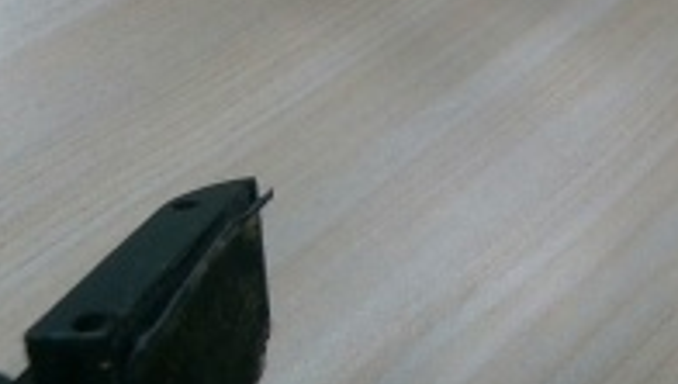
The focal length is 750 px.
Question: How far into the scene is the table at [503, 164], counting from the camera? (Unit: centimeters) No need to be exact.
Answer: Roughly 15cm.

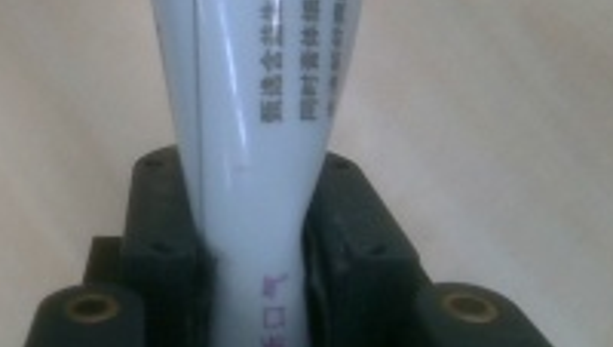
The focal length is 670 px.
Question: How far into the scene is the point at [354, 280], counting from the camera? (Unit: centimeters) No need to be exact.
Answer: Roughly 8cm.

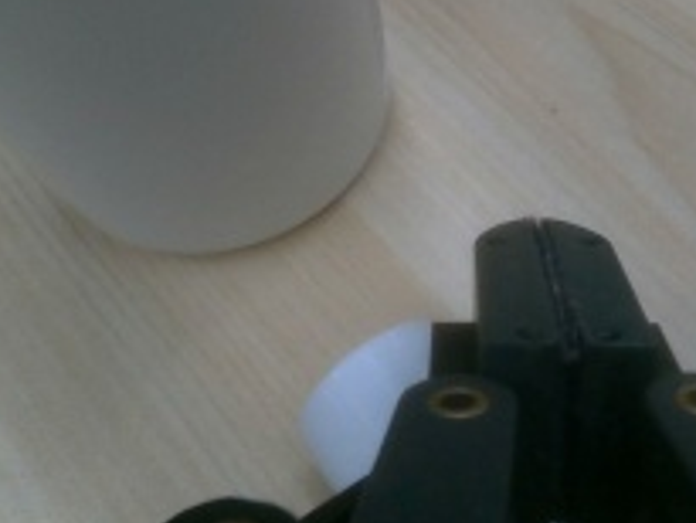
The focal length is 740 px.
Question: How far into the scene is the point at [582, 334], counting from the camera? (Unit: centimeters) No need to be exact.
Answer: Roughly 8cm.

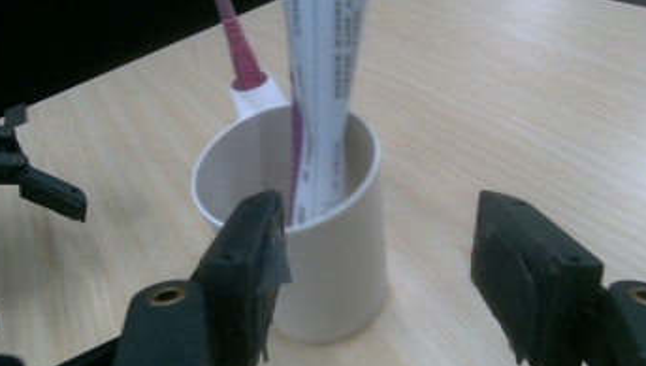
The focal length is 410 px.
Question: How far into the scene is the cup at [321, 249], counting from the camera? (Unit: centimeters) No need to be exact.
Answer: Roughly 15cm.

